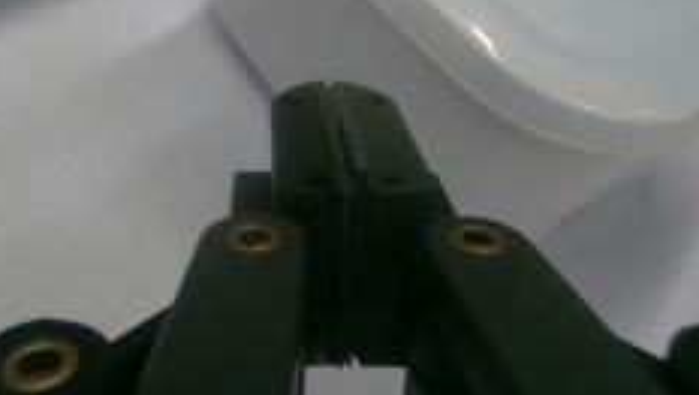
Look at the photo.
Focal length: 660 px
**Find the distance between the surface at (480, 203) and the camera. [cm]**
I'd estimate 13.9 centimeters.

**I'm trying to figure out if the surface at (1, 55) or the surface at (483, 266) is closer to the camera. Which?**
the surface at (483, 266)

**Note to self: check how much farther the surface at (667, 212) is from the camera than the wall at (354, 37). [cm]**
By about 5.2 centimeters.

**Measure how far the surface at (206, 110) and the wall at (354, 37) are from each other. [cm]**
Somewhere around 4.7 centimeters.

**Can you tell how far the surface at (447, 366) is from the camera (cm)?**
The surface at (447, 366) sits about 7.5 centimeters away.

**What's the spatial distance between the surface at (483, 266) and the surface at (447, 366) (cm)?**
About 1.2 centimeters apart.

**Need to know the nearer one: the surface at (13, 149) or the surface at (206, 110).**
Closer: the surface at (13, 149)

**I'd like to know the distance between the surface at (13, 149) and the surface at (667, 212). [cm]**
Best guess: 17.1 centimeters.

